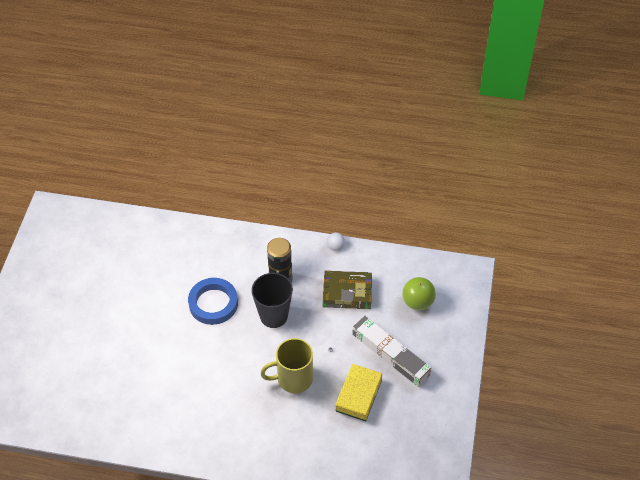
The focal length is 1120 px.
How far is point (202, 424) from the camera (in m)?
2.35
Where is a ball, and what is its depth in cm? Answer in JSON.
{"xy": [335, 241], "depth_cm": 257.8}
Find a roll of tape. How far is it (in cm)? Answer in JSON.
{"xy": [220, 314], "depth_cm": 248.0}
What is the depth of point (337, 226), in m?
3.55
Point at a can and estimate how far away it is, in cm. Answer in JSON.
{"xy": [280, 257], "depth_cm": 244.2}
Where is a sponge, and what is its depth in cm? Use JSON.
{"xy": [358, 392], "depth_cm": 235.7}
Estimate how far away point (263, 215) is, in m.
3.58
